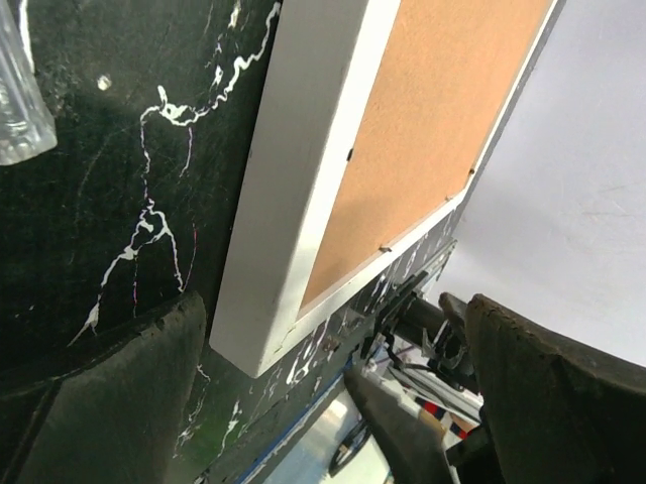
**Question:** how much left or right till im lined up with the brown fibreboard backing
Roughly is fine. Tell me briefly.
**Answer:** Probably 64 mm right.

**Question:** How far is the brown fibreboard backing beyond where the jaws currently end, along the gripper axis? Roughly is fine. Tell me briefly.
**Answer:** About 143 mm, forward only.

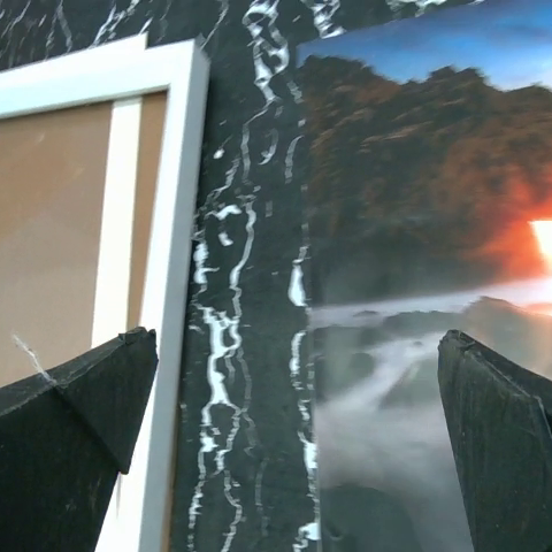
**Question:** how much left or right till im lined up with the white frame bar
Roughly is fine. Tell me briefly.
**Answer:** Probably 145 mm left.

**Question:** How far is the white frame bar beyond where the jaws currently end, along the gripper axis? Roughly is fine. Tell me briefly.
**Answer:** About 290 mm, forward only.

